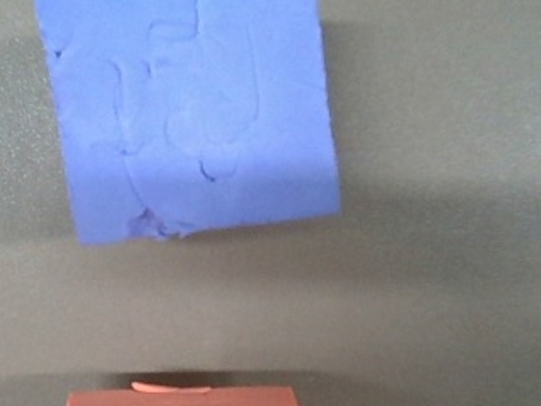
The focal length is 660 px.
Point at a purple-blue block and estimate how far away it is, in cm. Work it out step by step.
Position in the image: (186, 63)
Endpoints: (58, 115), (325, 76)
Size in the image = sqrt((325 - 58)^2 + (115 - 76)^2) = 270 px
True size: about 6.0 cm
Distance = focal length * true size / size in the image = 660 * 6.0 / 270 = 14.7 cm
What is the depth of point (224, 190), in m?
0.150
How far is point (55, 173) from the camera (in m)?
0.206
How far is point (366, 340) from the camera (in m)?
0.219
